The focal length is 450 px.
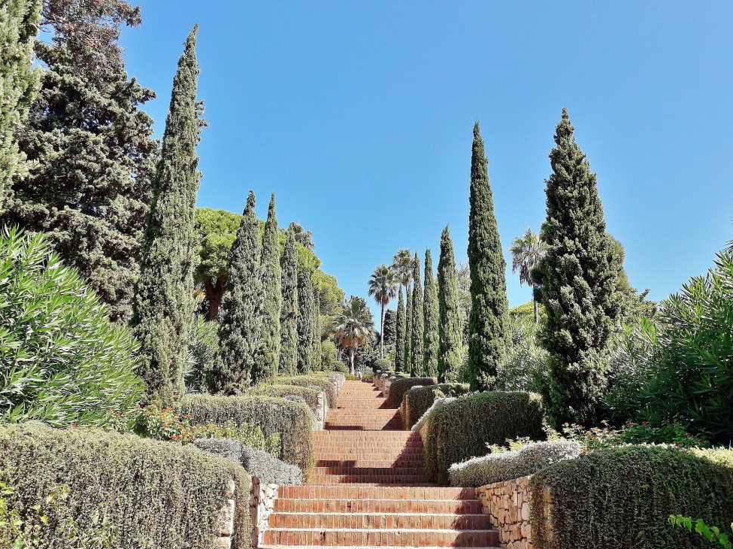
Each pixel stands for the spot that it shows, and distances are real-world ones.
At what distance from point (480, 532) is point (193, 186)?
7484 mm

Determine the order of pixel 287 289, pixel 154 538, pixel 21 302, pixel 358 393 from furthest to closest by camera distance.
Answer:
pixel 358 393
pixel 287 289
pixel 21 302
pixel 154 538

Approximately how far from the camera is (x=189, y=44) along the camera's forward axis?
9.74 m

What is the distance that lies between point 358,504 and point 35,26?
6801mm

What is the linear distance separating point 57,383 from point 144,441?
172 cm

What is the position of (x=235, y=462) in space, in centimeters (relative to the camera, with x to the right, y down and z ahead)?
(-141, 202, 485)

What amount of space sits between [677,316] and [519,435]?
10.9ft

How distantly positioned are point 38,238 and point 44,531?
12.1 feet

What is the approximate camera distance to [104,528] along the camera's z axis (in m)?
2.80

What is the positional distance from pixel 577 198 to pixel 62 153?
15075mm

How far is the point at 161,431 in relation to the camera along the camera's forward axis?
6.70 m

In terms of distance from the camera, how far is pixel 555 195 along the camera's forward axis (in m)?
8.11

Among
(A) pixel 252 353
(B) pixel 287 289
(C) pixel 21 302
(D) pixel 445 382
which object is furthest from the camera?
(B) pixel 287 289

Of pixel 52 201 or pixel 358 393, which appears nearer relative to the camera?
pixel 52 201

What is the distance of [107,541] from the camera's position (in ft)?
9.00

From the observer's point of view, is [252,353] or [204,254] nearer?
[252,353]

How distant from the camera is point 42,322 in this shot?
482cm

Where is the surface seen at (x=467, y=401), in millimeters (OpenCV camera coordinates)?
(1893, 2369, 8441)

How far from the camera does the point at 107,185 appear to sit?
15.0 meters

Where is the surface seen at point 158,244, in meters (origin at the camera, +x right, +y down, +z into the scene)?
(-3.67, -0.52, 7.90)

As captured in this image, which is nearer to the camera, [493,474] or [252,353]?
[493,474]

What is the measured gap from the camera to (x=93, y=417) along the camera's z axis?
5.11 metres

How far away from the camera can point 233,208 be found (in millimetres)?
28605
